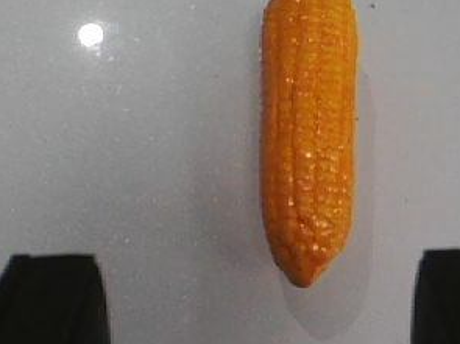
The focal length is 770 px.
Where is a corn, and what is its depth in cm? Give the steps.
Location: (311, 24)
Opposite edges: (263, 133), (353, 134)
Size in the image = √((353 − 263)² + (134 − 133)²) = 90 px
Real size ≈ 3.7 cm
Depth = focal length × real size ÷ size in the image = 770 × 3.7 ÷ 90 = 31.7 cm
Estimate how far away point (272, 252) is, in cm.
31.4
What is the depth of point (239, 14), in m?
0.383
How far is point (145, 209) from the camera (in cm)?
33.9
